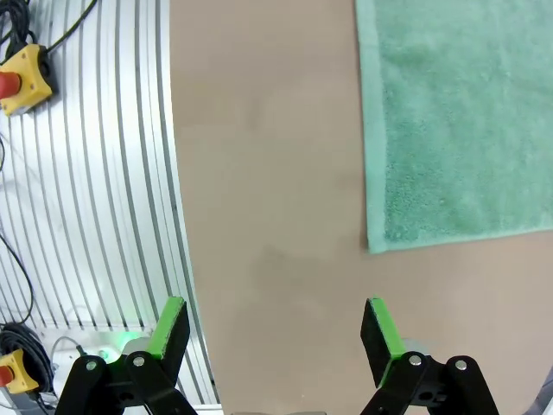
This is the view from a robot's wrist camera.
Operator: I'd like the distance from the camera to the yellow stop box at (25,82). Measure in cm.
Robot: Around 28.2 cm.
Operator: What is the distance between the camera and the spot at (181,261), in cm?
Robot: Approximately 41.1 cm.
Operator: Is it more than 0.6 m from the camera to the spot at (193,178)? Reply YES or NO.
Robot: NO.
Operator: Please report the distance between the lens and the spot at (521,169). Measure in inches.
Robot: Somewhere near 10.7 in.
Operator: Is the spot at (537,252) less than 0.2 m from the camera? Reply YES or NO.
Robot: NO.
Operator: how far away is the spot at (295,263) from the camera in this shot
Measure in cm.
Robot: Somewhere near 27.5 cm.
